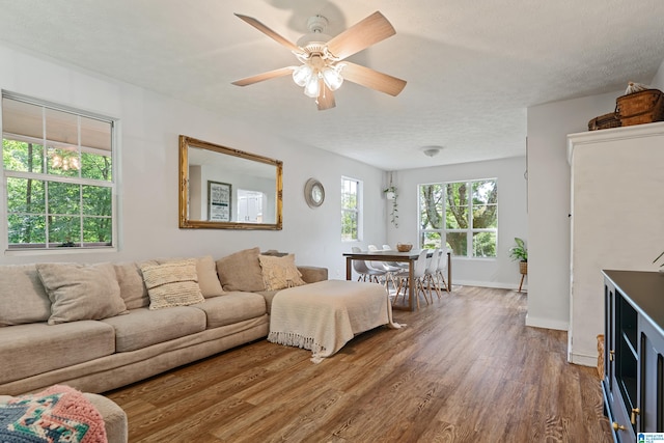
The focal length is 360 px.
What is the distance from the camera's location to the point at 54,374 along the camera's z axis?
2.16 metres

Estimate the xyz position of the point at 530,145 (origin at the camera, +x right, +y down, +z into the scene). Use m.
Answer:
(2.25, -0.86, 4.04)

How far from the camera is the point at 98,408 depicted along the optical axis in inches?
44.3

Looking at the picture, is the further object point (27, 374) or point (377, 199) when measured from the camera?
point (377, 199)

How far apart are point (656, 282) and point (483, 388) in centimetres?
131

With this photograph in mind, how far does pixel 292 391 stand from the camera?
2.45m

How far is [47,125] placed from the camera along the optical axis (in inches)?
120

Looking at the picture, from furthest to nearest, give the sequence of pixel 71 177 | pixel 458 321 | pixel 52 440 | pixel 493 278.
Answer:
pixel 493 278
pixel 458 321
pixel 71 177
pixel 52 440

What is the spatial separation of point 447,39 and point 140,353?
3.17m

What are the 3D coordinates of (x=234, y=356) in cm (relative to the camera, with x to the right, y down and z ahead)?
(-86, 119, 315)

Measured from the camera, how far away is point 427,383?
102 inches

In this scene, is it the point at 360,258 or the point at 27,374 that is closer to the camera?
the point at 27,374

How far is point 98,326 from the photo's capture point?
2.41 m

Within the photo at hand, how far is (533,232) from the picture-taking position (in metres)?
4.01

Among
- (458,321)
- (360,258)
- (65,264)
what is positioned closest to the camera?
(65,264)

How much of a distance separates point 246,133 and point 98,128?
5.65 feet

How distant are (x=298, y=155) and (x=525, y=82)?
3.24m

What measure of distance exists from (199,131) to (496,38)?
3.11 metres

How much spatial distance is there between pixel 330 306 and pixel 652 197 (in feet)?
8.75

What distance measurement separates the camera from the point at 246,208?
4672mm

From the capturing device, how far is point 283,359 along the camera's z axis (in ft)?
10.1

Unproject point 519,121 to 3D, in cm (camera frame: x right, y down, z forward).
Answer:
(238, -127, 453)

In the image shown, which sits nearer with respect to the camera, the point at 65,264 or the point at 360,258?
the point at 65,264
